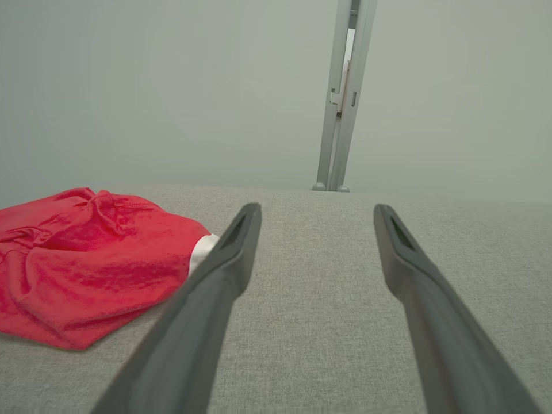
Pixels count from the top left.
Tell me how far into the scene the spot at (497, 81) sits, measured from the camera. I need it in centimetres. Around 66.6cm.
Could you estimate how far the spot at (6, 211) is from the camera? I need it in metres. Depth: 0.376m.
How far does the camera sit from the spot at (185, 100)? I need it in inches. Roughly 27.7in from the viewpoint.
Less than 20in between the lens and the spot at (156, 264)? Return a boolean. True
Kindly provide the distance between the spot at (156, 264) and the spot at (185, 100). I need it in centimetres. Around 56.5cm, point to point.
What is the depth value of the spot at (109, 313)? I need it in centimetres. About 22.7cm from the camera.
